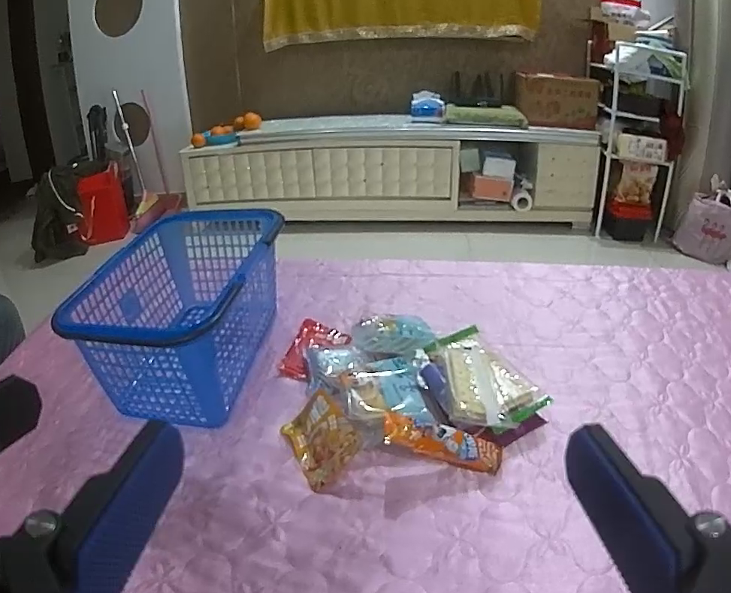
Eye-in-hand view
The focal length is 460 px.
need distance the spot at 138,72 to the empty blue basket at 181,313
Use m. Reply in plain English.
It's about 1.91 m.
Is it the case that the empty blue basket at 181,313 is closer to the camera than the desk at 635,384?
no
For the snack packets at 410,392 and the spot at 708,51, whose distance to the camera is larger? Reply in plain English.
The spot at 708,51 is the farther one.
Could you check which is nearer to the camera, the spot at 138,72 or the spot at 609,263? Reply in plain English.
The spot at 609,263 is closest.
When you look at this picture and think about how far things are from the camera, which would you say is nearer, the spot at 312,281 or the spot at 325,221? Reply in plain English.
It's the spot at 312,281.
